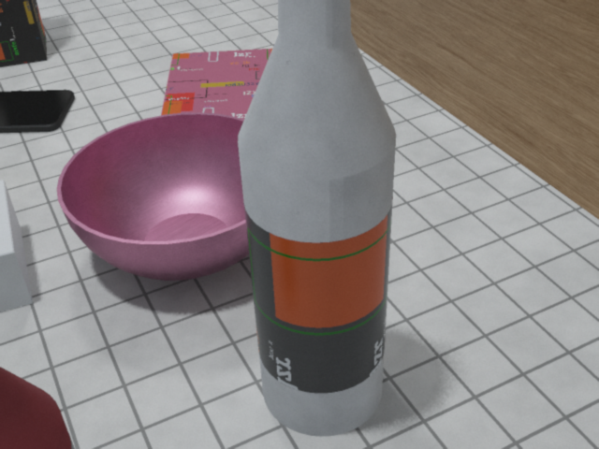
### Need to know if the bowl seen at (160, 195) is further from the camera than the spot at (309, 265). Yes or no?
yes

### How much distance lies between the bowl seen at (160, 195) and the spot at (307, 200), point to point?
31.0 cm

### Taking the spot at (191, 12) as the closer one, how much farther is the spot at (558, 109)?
104.8 cm

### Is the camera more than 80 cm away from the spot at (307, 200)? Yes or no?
no

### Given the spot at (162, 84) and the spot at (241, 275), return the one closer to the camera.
the spot at (241, 275)

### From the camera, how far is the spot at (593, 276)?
53.9 cm

